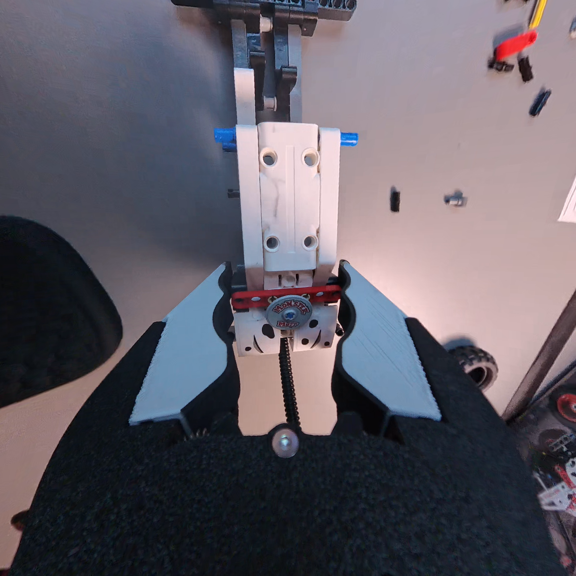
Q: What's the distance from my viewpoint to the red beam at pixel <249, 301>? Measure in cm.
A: 11.7 centimeters
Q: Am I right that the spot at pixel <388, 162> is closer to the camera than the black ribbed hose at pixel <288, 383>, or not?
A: No
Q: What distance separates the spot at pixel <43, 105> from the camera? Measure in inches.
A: 5.5 inches
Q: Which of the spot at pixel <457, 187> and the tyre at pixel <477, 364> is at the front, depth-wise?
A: The spot at pixel <457, 187>
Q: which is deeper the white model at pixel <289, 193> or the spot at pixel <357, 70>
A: The spot at pixel <357, 70>
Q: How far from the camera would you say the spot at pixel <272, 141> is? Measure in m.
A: 0.090 meters
